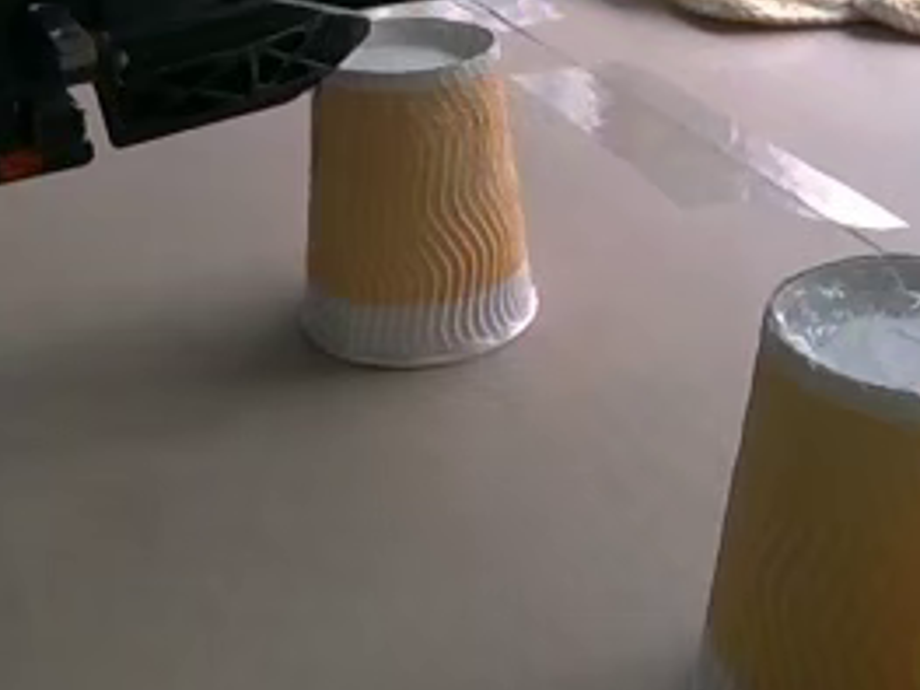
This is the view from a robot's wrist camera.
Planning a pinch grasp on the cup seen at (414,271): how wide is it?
Roughly 6 centimetres
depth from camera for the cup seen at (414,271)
Roughly 39 centimetres
